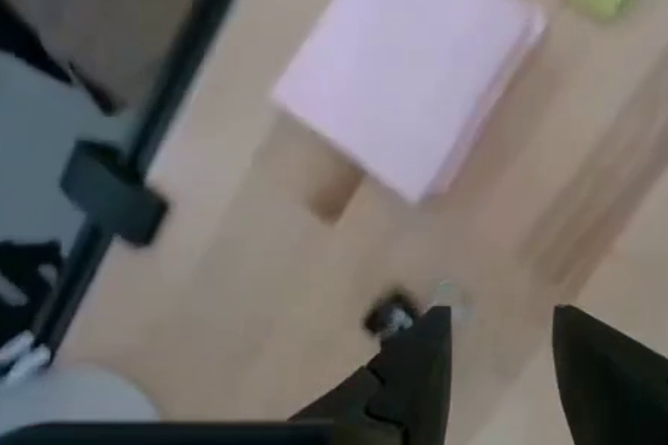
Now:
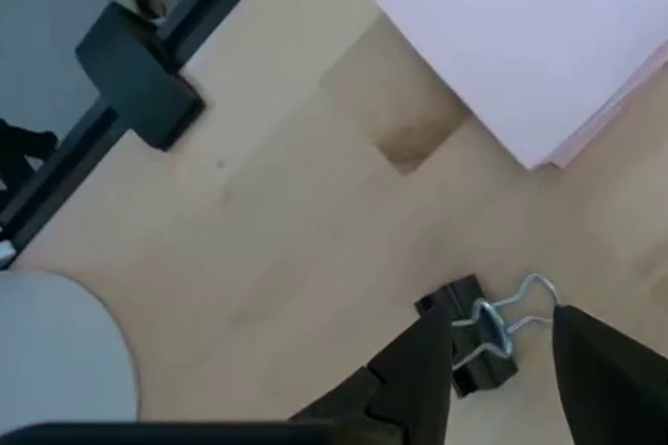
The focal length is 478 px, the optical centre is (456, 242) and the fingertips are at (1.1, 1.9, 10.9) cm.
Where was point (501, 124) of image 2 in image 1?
[388, 168]
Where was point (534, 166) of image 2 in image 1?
[419, 196]
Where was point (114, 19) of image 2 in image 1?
[84, 154]
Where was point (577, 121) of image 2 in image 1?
[440, 158]
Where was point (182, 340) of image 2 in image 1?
[199, 393]
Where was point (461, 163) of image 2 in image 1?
[370, 207]
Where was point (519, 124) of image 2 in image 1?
[401, 165]
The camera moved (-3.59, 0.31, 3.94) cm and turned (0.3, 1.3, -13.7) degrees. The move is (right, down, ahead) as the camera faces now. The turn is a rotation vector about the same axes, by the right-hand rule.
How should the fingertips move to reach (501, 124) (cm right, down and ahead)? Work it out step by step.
Match in image 1: (388, 168)
Lens distortion: small
Without the rotation = (388, 168) rotated by (-0.3, -1.3, 13.7) degrees = (396, 155)
Shift in x = 396 - 501 = -105 px
Pixels from centre = 396 - 456 = -60 px
Depth = (focal length * move right - pixels from centre * move ahead) / shift = (478 * (-3.59) - (-60) * 3.94) / (-105) = (-1716.02 - (-236.4)) / (-105) = -1479.62 / (-105) = 14.1 cm
Right of the camera = (x - centre x) * depth / focal length = (501 - 456) * 14.1 / 478 = 1.3 cm
Down from the camera = (y - centre y) * depth / focal length = (124 - 242) * 14.1 / 478 = -3.5 cm
From the fingertips = (right, down, depth) - fingertips = (1.3, -3.5, 14.1) - (1.1, 1.9, 10.9) = (0.2, -5.4, 3.2) cm
Between the fingers? no
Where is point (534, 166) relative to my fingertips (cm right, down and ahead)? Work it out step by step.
Match in image 1: (419, 196)
Lens distortion: small
Without the rotation = (419, 196) rotated by (-0.3, -1.3, 13.7) degrees = (420, 190)
Shift in x = 420 - 534 = -114 px
Pixels from centre = 420 - 456 = -36 px
Depth = (focal length * move right - pixels from centre * move ahead) / shift = (478 * (-3.59) - (-36) * 3.94) / (-114) = (-1716.02 - (-141.84)) / (-114) = -1574.18 / (-114) = 13.8 cm
Right of the camera = (x - centre x) * depth / focal length = (534 - 456) * 13.8 / 478 = 2.3 cm
Down from the camera = (y - centre y) * depth / focal length = (166 - 242) * 13.8 / 478 = -2.2 cm
From the fingertips = (right, down, depth) - fingertips = (2.3, -2.2, 13.8) - (1.1, 1.9, 10.9) = (1.2, -4.1, 2.9) cm
Between the fingers? no
